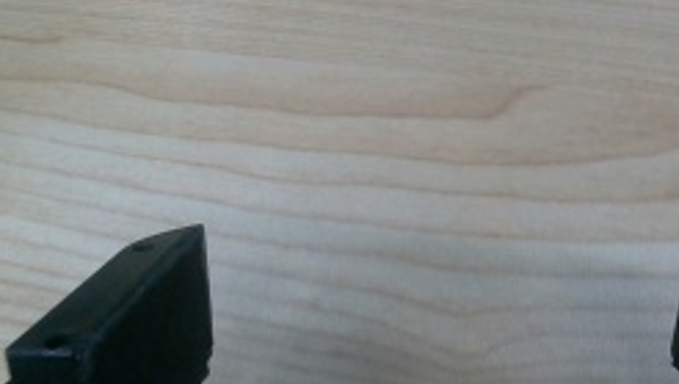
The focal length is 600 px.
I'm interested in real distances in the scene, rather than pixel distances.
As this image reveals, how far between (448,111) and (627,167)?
45 millimetres

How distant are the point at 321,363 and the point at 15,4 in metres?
0.15

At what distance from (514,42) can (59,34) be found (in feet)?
0.43

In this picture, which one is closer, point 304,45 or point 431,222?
point 431,222

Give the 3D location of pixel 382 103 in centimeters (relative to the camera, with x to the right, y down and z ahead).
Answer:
(1.1, -2.3, 15.7)

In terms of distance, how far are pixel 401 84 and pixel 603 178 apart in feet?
0.19

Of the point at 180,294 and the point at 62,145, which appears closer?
the point at 180,294

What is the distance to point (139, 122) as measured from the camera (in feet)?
0.53

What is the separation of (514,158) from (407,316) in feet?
0.16

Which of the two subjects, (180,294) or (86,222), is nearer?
(180,294)

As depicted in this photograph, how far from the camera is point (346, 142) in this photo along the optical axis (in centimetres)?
15.0

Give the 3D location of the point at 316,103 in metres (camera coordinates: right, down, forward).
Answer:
(-0.006, -0.023, 0.159)

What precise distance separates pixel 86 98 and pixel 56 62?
1.9 centimetres

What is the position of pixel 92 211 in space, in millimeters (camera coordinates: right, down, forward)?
(-58, 5, 146)

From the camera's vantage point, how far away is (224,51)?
17.4 centimetres

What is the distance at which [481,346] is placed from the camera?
0.12 m

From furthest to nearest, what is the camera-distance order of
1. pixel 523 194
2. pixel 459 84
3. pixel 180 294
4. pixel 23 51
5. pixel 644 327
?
pixel 23 51, pixel 459 84, pixel 523 194, pixel 644 327, pixel 180 294

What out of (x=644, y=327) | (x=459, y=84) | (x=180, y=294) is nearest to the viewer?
(x=180, y=294)

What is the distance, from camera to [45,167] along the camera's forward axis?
15.6cm

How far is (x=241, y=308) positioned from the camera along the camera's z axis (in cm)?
12.8

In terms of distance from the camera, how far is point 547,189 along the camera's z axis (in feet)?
0.45

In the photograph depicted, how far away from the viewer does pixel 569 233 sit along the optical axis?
130mm

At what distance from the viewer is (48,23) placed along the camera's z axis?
0.616 ft
